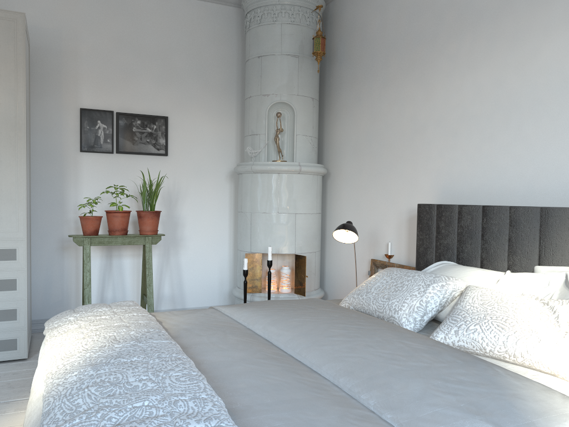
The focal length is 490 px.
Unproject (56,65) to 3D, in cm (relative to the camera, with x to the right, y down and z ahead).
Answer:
(-175, -121, 380)

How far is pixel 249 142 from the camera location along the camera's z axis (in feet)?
13.1

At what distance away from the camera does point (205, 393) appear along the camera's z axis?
1.17m

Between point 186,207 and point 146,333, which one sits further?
point 186,207

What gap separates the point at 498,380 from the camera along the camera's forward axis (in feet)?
4.46

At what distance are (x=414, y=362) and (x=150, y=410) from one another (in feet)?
2.47

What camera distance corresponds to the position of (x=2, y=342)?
3085mm

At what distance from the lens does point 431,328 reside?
206 centimetres

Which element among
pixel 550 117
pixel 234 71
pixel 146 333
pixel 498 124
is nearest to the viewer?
pixel 146 333

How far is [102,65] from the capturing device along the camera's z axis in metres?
3.93

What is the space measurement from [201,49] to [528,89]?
109 inches

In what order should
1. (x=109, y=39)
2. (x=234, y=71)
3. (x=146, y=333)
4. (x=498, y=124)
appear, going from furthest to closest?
(x=234, y=71)
(x=109, y=39)
(x=498, y=124)
(x=146, y=333)

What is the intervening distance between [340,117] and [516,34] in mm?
1724

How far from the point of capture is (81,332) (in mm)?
1667

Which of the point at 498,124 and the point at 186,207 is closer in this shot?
the point at 498,124

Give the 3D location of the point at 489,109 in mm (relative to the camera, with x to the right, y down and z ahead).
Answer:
(1117, -615, 2688)

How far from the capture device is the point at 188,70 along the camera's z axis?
4224 mm

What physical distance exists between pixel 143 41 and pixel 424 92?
2.34 metres

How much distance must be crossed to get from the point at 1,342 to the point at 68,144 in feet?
5.15

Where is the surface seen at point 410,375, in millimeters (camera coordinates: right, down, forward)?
(344, 414, 1340)

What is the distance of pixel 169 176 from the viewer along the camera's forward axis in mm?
4206

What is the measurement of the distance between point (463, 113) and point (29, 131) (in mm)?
2965

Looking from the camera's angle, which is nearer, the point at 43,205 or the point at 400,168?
the point at 400,168
